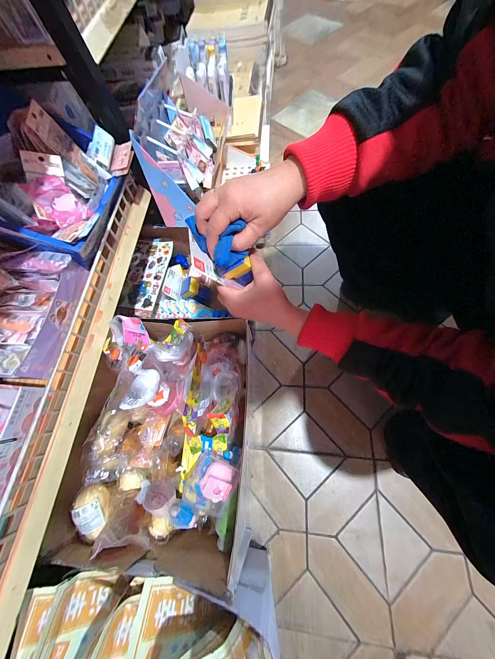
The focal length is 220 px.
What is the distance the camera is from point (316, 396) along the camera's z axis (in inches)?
21.56

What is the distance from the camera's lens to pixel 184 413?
1.124 ft

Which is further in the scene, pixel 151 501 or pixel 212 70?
pixel 212 70

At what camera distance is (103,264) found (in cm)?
40.7

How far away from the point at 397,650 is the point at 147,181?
1011mm

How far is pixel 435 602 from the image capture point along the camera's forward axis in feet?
1.31

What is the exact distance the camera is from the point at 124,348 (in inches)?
16.41

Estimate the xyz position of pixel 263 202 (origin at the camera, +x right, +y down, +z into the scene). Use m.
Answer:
(0.018, -0.145, 0.249)

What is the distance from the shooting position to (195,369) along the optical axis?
36.4 centimetres

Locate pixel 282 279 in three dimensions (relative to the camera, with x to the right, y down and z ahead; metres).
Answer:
(0.106, -0.153, 0.660)

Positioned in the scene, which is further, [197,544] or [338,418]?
[338,418]

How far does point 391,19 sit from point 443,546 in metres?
2.12

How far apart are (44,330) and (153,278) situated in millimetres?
276

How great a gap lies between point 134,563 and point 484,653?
2.072 feet

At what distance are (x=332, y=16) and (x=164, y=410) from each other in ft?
6.81

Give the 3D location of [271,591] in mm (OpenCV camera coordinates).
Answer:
(40, 442, 365)

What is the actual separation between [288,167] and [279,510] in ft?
2.03

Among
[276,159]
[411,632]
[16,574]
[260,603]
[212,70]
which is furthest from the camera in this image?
[276,159]

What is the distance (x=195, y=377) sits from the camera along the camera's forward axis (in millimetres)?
360

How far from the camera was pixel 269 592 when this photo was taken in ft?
1.19

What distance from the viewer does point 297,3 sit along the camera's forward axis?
3.923 feet

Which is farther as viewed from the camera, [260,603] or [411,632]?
[411,632]

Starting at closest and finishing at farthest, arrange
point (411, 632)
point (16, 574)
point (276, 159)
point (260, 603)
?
point (16, 574)
point (260, 603)
point (411, 632)
point (276, 159)
